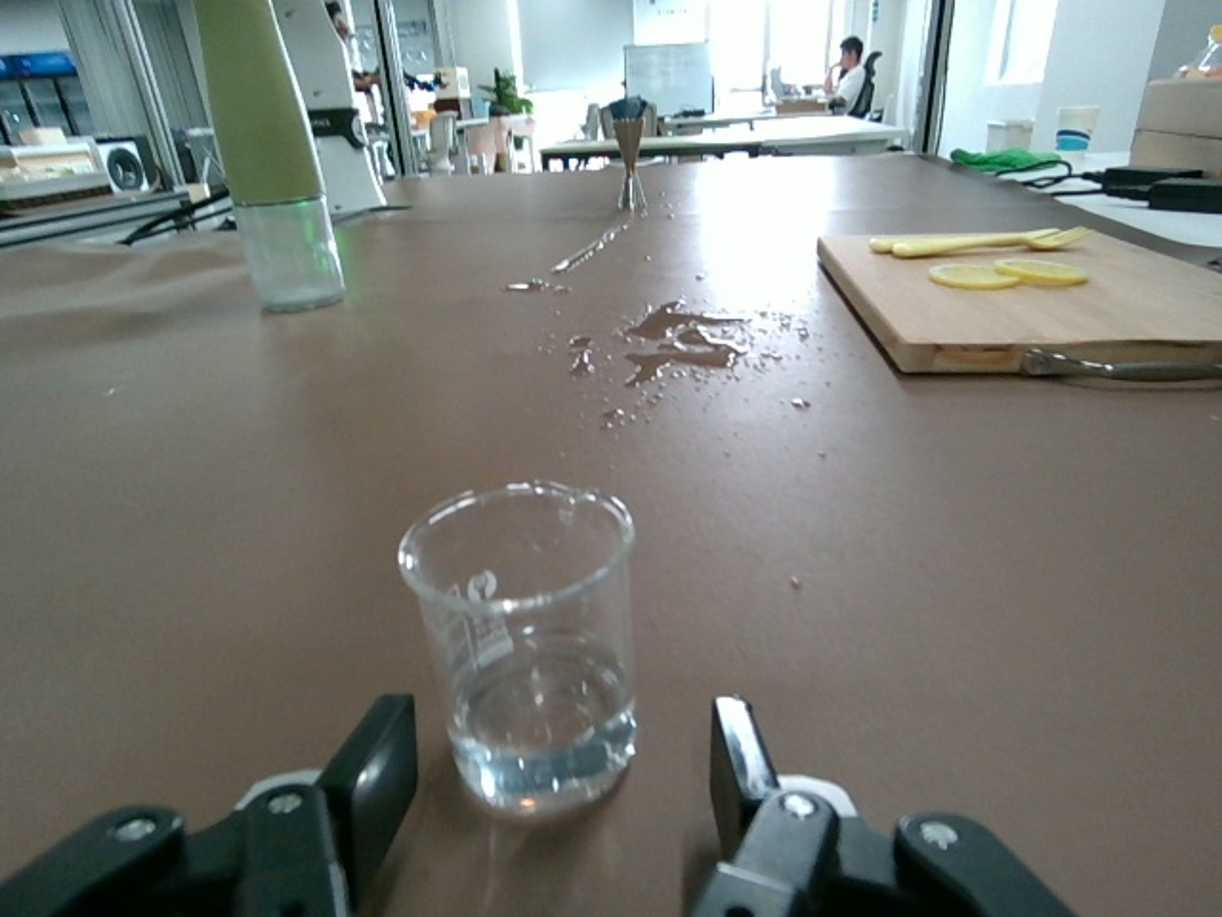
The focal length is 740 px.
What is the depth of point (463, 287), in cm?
64.3
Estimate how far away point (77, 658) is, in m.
0.216
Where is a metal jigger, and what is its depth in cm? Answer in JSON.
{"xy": [631, 128], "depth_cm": 98.8}
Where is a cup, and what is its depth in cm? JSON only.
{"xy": [516, 568], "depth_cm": 20.4}
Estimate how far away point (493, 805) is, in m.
0.164
